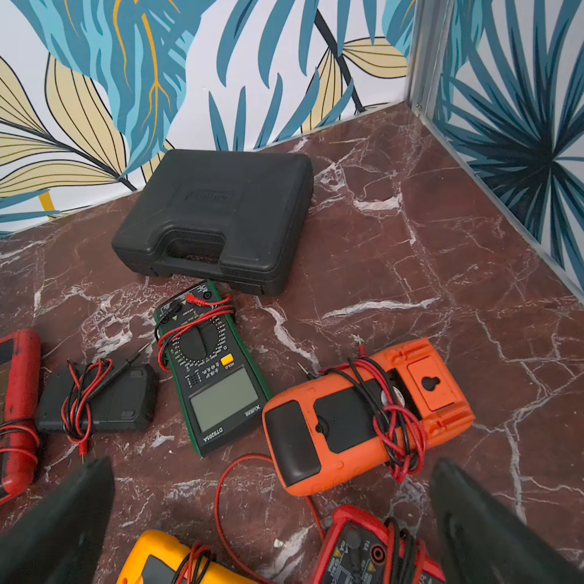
Using column numbers that increase to the right, is the column of the green multimeter at <223, 388> the bigger number compared with the large orange multimeter at <323, 441>?
(A) no
(B) yes

(A)

Of the large orange multimeter at <323, 441> or the green multimeter at <223, 388>, which one would someone be wrong to call the one on the right in this photo?
(A) the large orange multimeter
(B) the green multimeter

(B)

